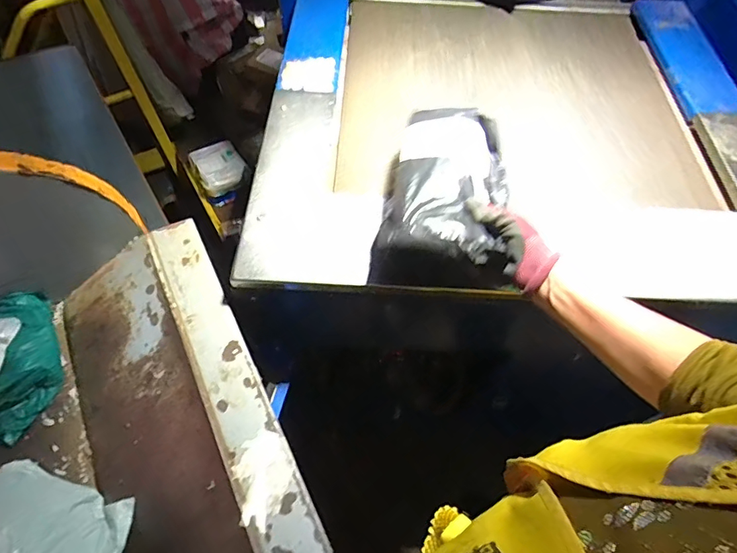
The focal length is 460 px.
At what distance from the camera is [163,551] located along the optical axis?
51.3 cm

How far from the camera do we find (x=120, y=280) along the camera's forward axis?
673 millimetres

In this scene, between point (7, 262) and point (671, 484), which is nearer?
point (671, 484)

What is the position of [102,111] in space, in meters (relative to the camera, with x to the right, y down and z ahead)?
(-0.778, -0.482, 1.346)

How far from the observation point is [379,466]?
4.069ft

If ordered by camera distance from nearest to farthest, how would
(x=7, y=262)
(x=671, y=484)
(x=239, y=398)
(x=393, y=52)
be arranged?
(x=671, y=484)
(x=239, y=398)
(x=7, y=262)
(x=393, y=52)

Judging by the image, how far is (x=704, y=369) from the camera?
16.54 inches

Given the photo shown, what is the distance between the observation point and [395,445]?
1226mm

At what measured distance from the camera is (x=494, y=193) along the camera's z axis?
0.58 meters

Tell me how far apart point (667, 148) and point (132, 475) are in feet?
3.17

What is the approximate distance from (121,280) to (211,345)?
19.7 cm

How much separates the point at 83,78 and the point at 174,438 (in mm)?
1165

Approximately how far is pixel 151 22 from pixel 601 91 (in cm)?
161.4

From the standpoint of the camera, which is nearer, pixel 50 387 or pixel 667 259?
pixel 50 387

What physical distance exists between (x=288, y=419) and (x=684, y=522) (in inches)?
44.50

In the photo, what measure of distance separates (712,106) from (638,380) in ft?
2.16

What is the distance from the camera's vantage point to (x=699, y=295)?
74.7 centimetres

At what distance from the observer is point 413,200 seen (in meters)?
0.56

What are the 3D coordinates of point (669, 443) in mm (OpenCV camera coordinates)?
(191, 106, 293)

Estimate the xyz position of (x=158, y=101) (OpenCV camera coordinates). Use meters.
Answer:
(-0.741, -0.618, 1.626)

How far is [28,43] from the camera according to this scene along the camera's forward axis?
2109 millimetres

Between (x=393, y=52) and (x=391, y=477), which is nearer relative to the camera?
(x=393, y=52)

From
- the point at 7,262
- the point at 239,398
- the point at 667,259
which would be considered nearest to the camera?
the point at 239,398
